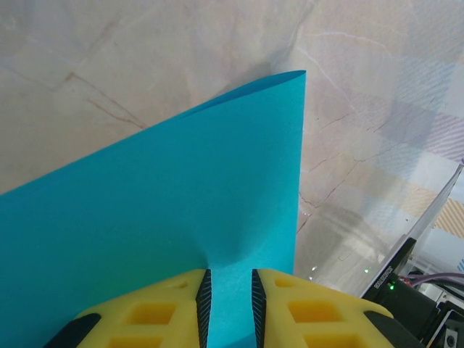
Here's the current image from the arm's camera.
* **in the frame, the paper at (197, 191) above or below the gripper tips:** above
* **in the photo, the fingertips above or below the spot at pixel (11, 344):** above
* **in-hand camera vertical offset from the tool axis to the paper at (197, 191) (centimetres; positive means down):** -3.8
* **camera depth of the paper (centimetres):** 7.1
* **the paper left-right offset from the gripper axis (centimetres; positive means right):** -0.8
